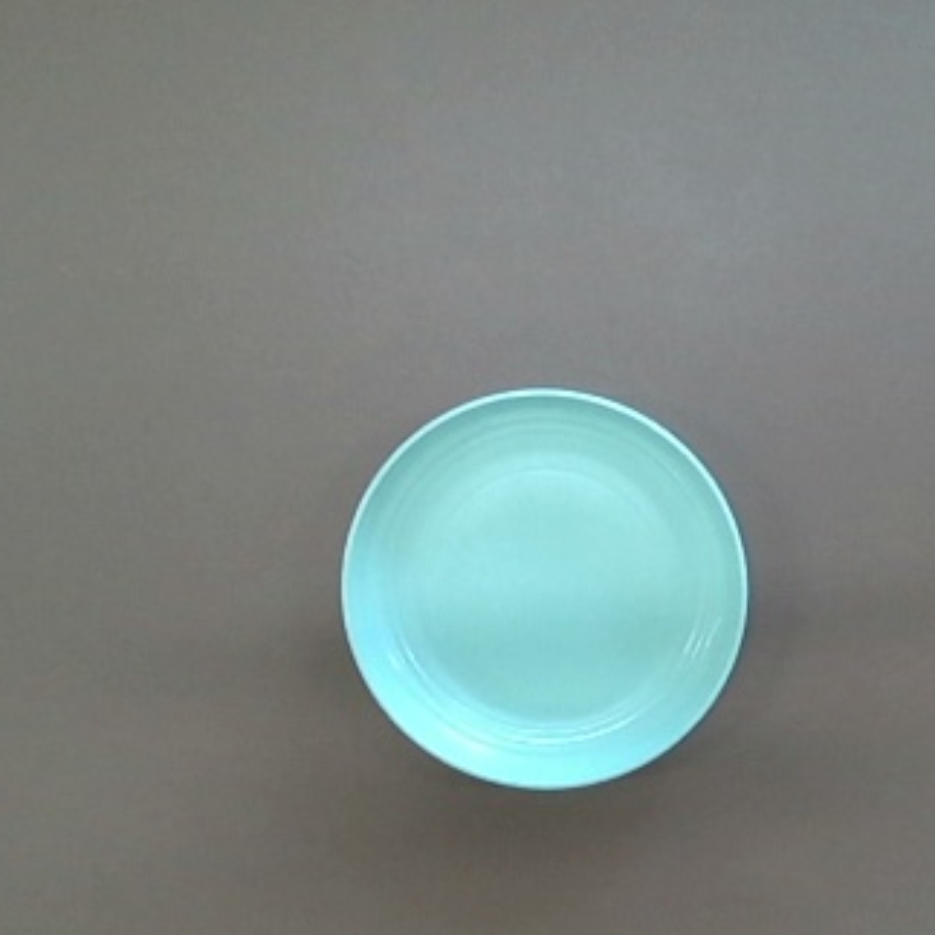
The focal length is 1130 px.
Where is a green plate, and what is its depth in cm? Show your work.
Location: (545, 591)
Opposite edges: (340, 589), (748, 589)
Apparent size = 748 - 340 = 408 px
True size ≈ 19.9 cm
Depth = focal length × true size / apparent size = 1130 × 19.9 / 408 = 55.1 cm
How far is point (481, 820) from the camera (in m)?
0.595
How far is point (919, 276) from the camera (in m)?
0.541
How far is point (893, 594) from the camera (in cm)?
56.8
